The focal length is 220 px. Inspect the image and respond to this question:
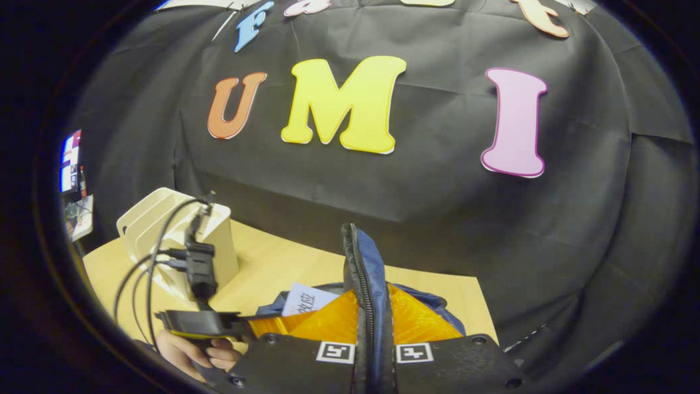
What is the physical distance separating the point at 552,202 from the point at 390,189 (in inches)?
17.39

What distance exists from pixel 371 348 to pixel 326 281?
50.8 centimetres

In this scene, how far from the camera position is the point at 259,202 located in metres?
0.727

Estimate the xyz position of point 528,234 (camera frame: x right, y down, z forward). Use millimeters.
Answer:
(461, 104, 426)

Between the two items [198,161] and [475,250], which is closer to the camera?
[475,250]

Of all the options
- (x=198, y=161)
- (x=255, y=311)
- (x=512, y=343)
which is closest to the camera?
(x=255, y=311)

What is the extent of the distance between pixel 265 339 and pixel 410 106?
568 millimetres

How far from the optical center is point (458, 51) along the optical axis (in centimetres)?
41.0

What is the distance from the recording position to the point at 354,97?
1.789 ft

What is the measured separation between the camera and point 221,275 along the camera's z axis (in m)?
0.426

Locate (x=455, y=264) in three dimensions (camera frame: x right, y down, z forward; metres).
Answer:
(0.300, 0.217, 0.551)

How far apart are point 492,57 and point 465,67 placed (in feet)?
0.314

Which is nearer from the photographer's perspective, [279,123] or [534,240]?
[534,240]

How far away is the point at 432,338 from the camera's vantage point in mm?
69

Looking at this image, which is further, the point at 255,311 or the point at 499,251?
the point at 499,251

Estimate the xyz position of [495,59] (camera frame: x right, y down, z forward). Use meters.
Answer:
(0.358, -0.418, 0.366)

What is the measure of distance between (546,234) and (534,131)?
0.306 meters

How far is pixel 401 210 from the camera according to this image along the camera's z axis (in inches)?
21.68

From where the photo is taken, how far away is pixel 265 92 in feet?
2.074

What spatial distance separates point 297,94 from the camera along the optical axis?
1.976 feet

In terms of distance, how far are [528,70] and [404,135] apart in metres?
0.413

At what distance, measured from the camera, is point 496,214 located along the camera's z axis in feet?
1.500

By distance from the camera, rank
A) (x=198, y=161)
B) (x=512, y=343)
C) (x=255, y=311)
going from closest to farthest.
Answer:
(x=255, y=311), (x=512, y=343), (x=198, y=161)
